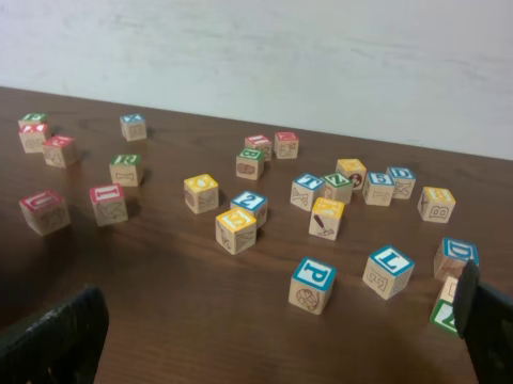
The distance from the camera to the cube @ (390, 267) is 30 cm.
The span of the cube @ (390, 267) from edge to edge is 4 cm.
